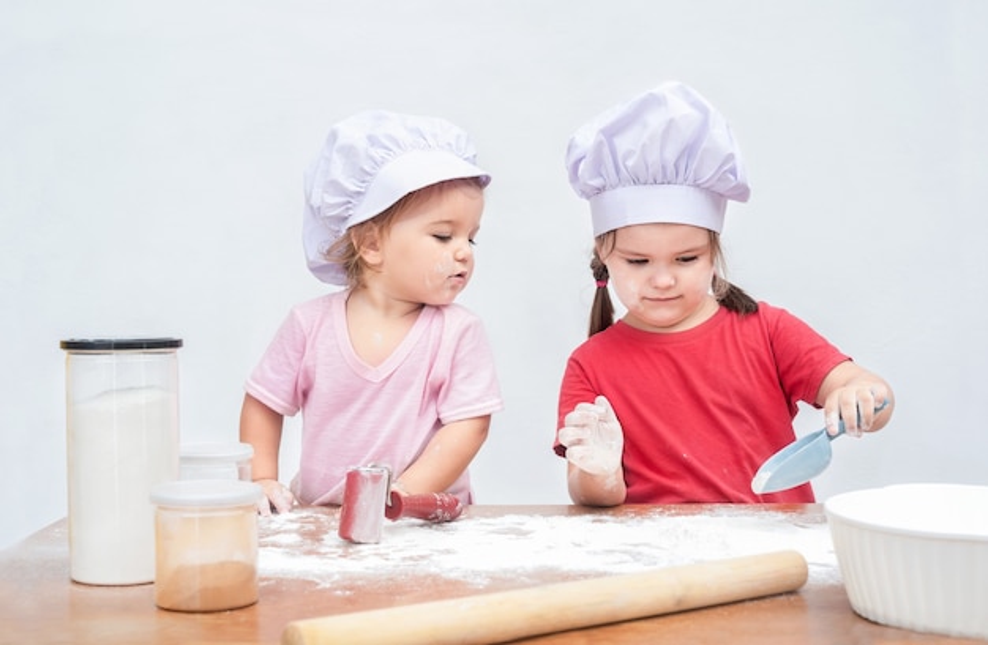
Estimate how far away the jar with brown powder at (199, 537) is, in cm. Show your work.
Opposite edges: (206, 479), (206, 611)
Real size ~ 9.4 cm
Size in the image = 611 - 479 = 132 px
Focal length ~ 1060 px
Distance = focal length * real size / size in the image = 1060 * 9.4 / 132 = 75.5 cm
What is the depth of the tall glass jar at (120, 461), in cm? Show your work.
Opposite edges: (120, 338), (125, 584)
Real size ~ 19.1 cm
Size in the image = sqrt((125 - 120)**2 + (584 - 338)**2) = 246 px
Distance = focal length * real size / size in the image = 1060 * 19.1 / 246 = 82.3 cm
